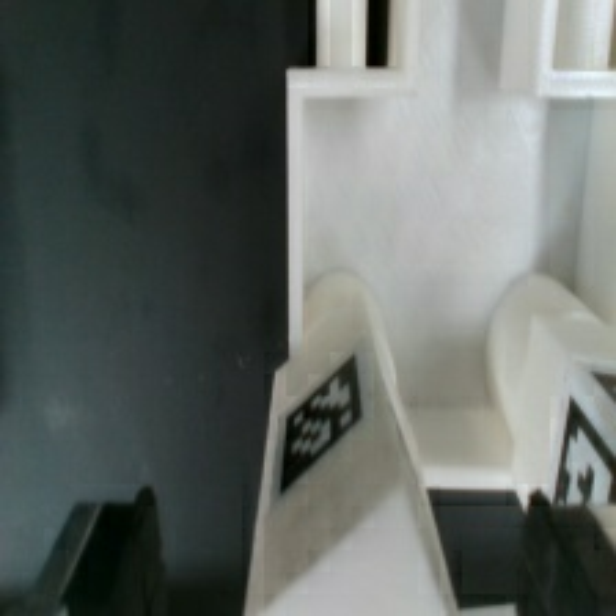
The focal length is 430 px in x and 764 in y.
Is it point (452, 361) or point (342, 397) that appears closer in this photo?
point (342, 397)

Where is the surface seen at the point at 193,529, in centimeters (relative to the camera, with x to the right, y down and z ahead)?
(-4.8, 5.1, 17.5)

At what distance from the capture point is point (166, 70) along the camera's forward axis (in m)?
0.145

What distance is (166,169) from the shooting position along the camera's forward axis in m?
0.151

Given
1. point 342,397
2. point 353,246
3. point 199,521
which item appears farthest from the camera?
point 199,521

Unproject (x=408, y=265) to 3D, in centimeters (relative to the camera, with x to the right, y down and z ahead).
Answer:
(3.4, -0.7, 15.2)

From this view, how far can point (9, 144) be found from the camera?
0.150 m

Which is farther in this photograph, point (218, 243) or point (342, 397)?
point (218, 243)

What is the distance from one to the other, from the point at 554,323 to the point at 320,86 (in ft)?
0.250

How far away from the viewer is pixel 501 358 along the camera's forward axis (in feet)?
0.473

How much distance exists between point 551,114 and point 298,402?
100mm

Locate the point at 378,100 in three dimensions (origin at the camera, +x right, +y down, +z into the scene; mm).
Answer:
(22, -37, 143)

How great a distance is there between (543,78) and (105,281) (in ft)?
0.478

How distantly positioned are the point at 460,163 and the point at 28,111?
0.147m

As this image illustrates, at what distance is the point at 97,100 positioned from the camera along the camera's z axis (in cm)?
14.7

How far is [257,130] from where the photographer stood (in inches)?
5.82

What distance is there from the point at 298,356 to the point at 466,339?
0.065 m

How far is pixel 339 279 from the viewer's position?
0.501 feet

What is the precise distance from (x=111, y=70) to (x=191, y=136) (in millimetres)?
28

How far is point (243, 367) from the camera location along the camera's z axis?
163mm

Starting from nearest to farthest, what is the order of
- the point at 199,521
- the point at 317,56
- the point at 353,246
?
the point at 317,56, the point at 353,246, the point at 199,521

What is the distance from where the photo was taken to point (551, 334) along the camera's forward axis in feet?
0.394

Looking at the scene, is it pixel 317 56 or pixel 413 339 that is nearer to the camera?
pixel 317 56
